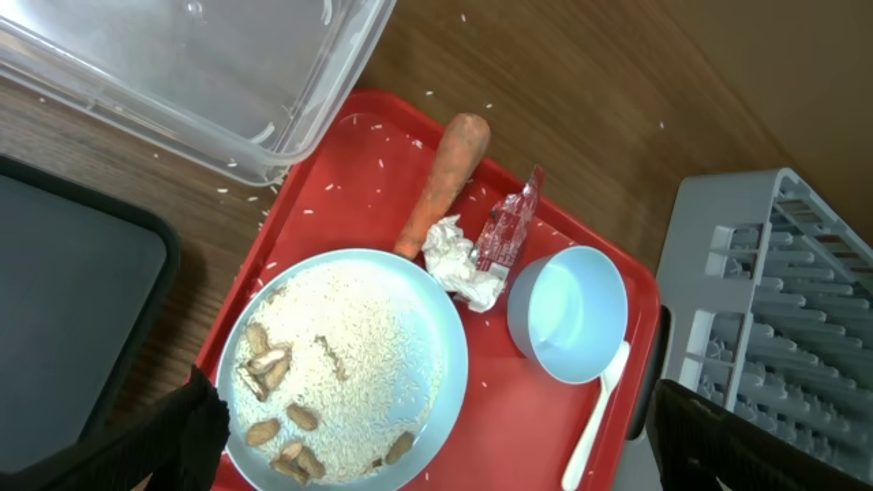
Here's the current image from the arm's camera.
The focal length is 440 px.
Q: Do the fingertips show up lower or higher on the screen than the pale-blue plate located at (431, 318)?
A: In the 2D image, the fingertips appear lower than the pale-blue plate located at (431, 318).
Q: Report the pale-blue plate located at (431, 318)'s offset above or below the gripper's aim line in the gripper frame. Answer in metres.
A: Go 0.136 metres down.
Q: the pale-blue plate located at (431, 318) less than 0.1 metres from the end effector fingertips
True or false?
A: false
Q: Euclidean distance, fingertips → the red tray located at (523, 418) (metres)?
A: 0.346 metres away.
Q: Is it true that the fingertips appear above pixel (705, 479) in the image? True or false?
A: True.
